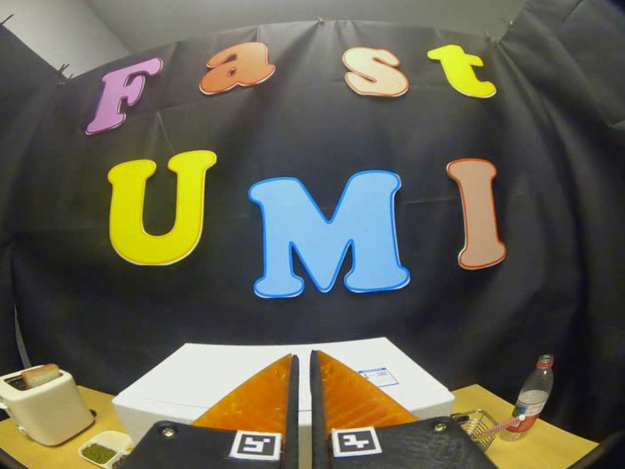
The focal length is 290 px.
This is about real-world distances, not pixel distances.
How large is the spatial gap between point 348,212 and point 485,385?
2.196ft

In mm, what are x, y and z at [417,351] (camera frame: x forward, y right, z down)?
(582, 242, 304)

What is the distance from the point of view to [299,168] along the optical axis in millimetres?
628

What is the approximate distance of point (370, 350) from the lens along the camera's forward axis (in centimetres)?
46.2

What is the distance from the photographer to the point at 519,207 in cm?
61.1

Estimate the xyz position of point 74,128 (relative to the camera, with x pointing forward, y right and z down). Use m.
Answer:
(0.640, -0.768, -0.402)

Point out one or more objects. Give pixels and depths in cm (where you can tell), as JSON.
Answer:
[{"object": "white microwave", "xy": [222, 373], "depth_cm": 36.2}, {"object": "small wire basket", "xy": [478, 426]}, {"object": "table", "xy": [549, 453]}, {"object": "cream toaster", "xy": [43, 404]}, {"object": "red cap", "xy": [546, 362]}]

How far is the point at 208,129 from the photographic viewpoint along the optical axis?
0.653m

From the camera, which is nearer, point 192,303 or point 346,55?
point 192,303

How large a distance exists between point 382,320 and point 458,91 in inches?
29.64

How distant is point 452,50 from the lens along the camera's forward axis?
0.706m

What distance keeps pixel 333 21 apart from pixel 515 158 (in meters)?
0.774

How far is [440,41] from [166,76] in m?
0.929

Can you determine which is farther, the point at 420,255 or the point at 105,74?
the point at 105,74

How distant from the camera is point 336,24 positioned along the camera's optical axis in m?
0.731

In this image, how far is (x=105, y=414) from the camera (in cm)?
42.4

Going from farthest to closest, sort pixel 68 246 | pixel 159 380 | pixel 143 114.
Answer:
1. pixel 143 114
2. pixel 68 246
3. pixel 159 380

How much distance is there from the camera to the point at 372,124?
2.135 ft
